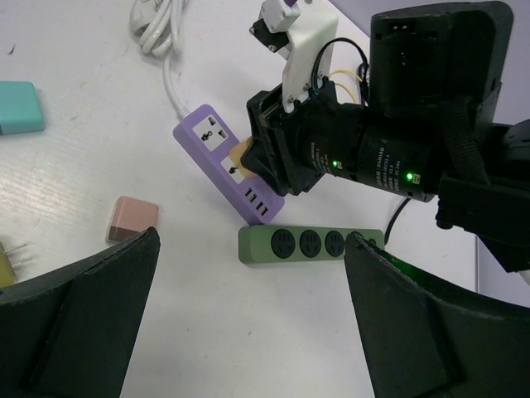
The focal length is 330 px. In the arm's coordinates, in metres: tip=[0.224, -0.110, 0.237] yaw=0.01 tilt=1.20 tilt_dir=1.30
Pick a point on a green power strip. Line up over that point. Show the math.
Green power strip: at (263, 244)
Going straight down, the gripper lands at: (130, 259)
Offset right in the picture ≈ 0.144 m
Offset up in the picture ≈ 0.024 m
Picture right, in the arm's axes = (cos(yaw), sin(yaw)) = (cos(0.01), sin(0.01)) = (1.000, 0.010)
Picture up, in the arm's axes = (-sin(yaw), cos(yaw)) = (-0.010, 1.000)
Move = offset right * picture right + offset up * picture up = 0.144 * (1.000, 0.010) + 0.024 * (-0.010, 1.000) = (0.144, 0.025) m
New position = tip + move = (0.224, -0.110) + (0.144, 0.025) = (0.368, -0.085) m
Length of the move = sqrt(0.144^2 + 0.025^2) = 0.146 m
Lined up before moving (within 0.02 m)? 0.146 >= 0.02, so no
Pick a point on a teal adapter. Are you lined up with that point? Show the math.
Teal adapter: at (21, 114)
Going straight down, the gripper lands at: (130, 259)
Offset right in the picture ≈ -0.111 m
Offset up in the picture ≈ 0.120 m
Picture right, in the arm's axes = (cos(yaw), sin(yaw)) = (cos(0.01), sin(0.01)) = (1.000, 0.010)
Picture up, in the arm's axes = (-sin(yaw), cos(yaw)) = (-0.010, 1.000)
Move = offset right * picture right + offset up * picture up = -0.111 * (1.000, 0.010) + 0.120 * (-0.010, 1.000) = (-0.112, 0.119) m
New position = tip + move = (0.224, -0.110) + (-0.112, 0.119) = (0.112, 0.009) m
Length of the move = sqrt((-0.112)^2 + 0.119^2) = 0.163 m
Lined up (within 0.02 m)? 0.163 >= 0.02, so no
